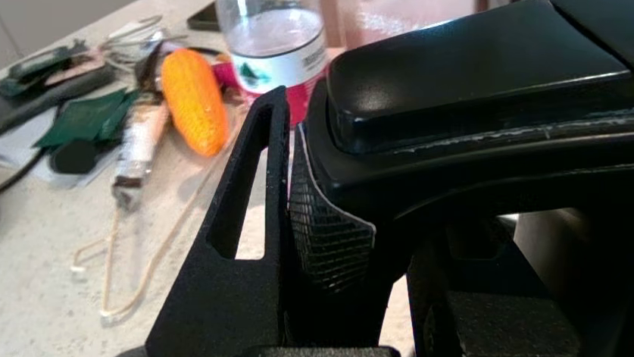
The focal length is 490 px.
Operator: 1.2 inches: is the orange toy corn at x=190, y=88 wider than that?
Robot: yep
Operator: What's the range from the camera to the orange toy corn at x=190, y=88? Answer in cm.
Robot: about 43.8 centimetres
